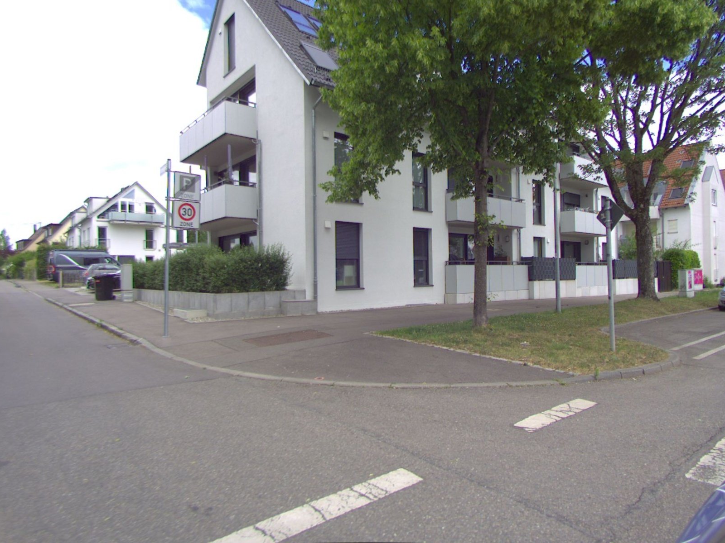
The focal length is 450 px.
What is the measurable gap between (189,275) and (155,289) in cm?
366

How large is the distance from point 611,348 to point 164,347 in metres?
8.16

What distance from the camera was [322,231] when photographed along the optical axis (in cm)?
1428

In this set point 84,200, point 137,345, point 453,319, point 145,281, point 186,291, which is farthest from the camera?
point 84,200

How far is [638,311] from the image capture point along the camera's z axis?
14.2 metres

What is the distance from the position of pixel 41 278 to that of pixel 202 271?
35.8 metres

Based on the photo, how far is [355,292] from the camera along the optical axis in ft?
49.5

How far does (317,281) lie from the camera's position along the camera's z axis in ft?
45.8

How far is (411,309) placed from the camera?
14.3 metres

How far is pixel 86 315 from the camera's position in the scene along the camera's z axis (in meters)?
13.5

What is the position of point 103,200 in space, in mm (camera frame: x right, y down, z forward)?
(-27391, -7267, 48008)

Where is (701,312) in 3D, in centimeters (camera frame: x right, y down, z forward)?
(1191, 138, 1564)

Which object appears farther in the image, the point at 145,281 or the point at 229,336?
the point at 145,281

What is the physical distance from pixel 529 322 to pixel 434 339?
385 cm

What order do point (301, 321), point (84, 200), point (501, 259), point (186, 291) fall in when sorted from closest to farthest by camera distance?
point (301, 321)
point (186, 291)
point (501, 259)
point (84, 200)

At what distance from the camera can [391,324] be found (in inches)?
435

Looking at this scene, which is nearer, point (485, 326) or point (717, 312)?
point (485, 326)

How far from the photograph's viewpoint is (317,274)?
1402 cm

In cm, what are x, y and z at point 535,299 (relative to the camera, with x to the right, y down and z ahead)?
(733, 114, 1899)

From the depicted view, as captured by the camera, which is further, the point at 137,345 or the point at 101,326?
the point at 101,326

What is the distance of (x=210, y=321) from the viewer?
11491mm

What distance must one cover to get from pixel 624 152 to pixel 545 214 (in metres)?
9.29

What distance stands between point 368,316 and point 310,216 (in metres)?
3.64
